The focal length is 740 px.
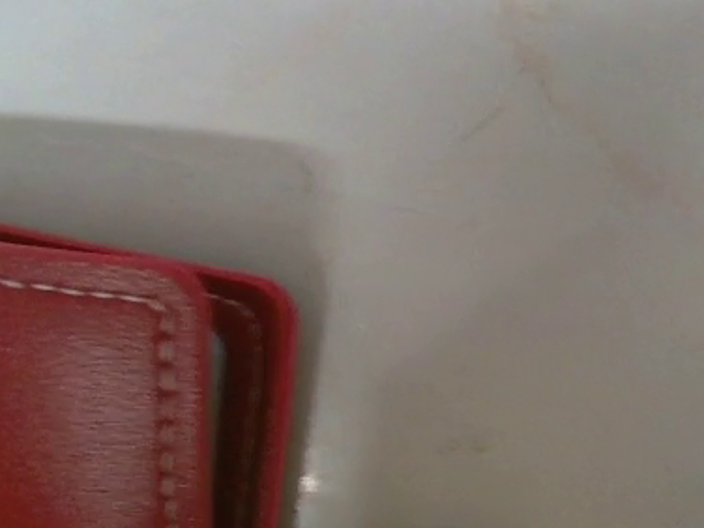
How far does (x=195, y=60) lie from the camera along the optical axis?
0.087m

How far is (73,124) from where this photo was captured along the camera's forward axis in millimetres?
91

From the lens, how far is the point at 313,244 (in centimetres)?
8.7

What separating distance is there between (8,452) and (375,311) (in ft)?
0.144

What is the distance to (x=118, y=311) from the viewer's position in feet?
0.254

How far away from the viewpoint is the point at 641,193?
3.06 inches

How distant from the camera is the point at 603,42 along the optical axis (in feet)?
0.251

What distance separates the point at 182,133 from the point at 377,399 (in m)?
0.038

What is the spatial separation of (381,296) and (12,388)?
41mm

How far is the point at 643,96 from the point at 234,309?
50 millimetres

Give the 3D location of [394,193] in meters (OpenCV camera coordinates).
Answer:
(0.005, -0.008, 0.084)

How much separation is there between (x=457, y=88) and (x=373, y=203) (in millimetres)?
16

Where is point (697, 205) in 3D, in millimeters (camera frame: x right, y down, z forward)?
(37, -6, 76)

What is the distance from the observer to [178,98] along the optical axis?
8.8 cm

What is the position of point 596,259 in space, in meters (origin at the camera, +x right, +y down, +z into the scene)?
(0.027, -0.001, 0.080)

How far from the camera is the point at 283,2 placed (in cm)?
8.4

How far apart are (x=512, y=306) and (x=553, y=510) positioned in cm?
2.6

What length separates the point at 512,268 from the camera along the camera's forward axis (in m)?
0.082
